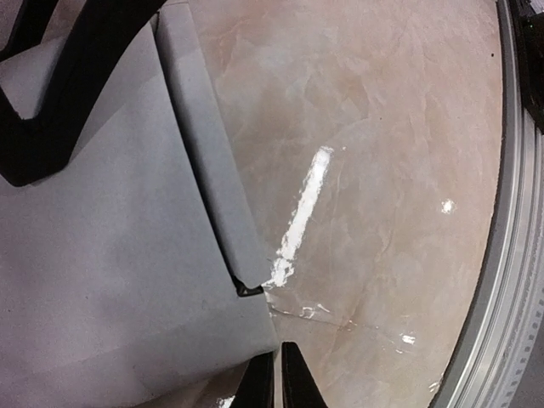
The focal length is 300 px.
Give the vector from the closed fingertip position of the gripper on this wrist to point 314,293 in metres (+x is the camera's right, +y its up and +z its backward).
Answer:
(0.014, 0.018, -0.014)

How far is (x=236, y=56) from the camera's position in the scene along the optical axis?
9.9 centimetres

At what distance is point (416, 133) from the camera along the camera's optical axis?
5.07 inches

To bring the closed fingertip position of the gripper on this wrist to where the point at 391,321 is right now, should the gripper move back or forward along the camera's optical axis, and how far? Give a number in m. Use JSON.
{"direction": "forward", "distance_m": 0.027}

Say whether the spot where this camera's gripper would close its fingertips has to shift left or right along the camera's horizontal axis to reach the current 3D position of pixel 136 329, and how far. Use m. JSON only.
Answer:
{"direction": "left", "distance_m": 0.035}

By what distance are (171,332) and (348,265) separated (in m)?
0.07

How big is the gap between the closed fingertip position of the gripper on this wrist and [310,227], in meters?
0.05

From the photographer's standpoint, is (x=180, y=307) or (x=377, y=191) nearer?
(x=180, y=307)

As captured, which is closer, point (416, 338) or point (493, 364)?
point (416, 338)

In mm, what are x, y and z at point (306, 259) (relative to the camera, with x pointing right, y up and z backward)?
(12, -20, -107)

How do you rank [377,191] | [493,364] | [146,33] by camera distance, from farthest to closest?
[493,364], [377,191], [146,33]

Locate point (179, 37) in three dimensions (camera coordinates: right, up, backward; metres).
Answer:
(-0.025, 0.045, -0.070)

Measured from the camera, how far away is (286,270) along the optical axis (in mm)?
104

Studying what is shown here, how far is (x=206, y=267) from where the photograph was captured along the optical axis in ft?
0.23

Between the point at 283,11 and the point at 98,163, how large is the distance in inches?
3.72

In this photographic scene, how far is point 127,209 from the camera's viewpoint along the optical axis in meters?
0.06

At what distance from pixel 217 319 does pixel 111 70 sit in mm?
63

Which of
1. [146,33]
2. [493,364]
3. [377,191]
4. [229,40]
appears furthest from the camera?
[493,364]

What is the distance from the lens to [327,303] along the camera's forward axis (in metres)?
0.11

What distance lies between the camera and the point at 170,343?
6.8 cm

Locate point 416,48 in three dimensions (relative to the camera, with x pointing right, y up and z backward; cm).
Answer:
(7.7, 8.3, -13.3)

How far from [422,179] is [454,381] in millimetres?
130

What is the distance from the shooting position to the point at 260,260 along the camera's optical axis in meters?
0.07

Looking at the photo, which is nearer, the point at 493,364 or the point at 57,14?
the point at 57,14

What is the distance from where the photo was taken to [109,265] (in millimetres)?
62

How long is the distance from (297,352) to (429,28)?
7.09 inches
